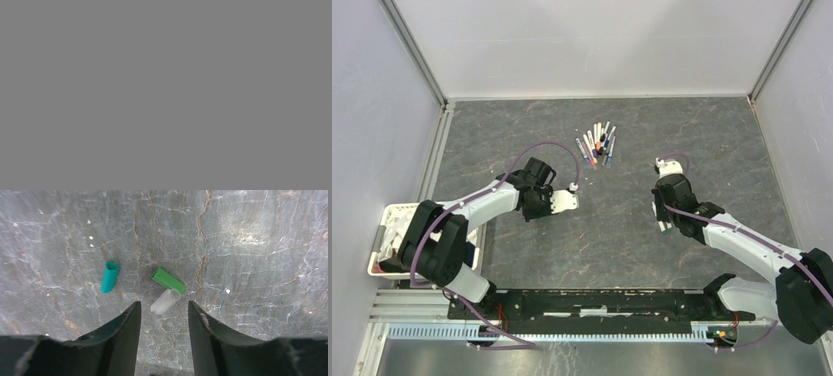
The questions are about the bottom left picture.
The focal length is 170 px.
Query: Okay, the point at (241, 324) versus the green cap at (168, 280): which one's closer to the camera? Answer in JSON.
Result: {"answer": "green cap at (168, 280)"}
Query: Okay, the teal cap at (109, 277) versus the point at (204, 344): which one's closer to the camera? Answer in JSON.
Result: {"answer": "point at (204, 344)"}
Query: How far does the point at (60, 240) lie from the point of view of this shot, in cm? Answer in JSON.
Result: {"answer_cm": 15.3}
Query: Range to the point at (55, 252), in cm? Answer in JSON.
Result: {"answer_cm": 16.1}
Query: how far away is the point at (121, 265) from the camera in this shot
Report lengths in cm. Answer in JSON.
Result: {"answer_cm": 15.7}
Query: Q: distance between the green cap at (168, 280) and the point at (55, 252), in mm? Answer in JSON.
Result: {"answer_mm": 113}
